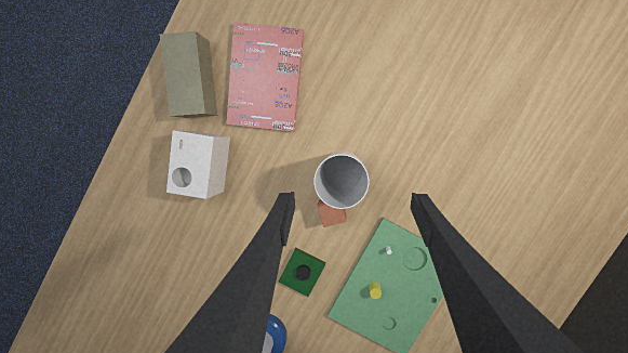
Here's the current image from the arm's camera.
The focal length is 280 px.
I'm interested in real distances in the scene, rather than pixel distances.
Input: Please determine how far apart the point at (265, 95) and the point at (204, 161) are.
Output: 14.6 centimeters
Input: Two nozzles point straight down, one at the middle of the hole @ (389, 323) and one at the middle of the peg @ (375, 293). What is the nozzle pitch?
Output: 7.5 centimeters
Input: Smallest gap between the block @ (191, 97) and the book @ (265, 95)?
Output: 2.2 centimeters
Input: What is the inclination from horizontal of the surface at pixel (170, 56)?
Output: 0 deg
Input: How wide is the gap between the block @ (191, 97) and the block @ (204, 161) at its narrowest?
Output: 2.4 centimeters
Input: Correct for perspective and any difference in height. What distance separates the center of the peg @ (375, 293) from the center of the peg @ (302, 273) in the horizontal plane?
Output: 13.1 centimeters
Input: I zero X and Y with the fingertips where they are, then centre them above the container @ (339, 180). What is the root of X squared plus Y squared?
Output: 2.5 centimeters
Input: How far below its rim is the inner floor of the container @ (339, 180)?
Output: 11.7 centimeters
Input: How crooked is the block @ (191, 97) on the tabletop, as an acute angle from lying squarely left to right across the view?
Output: 85 deg
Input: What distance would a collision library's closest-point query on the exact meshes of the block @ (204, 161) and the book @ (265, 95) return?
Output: 2.2 centimeters
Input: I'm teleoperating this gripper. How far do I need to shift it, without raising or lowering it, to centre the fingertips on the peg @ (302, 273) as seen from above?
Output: 21.9 centimeters
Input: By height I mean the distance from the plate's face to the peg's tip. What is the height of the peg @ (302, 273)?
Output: 0.8 centimeters
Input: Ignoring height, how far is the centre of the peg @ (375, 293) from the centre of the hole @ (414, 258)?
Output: 8.9 centimeters
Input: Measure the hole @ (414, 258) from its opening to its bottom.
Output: 0.7 centimeters
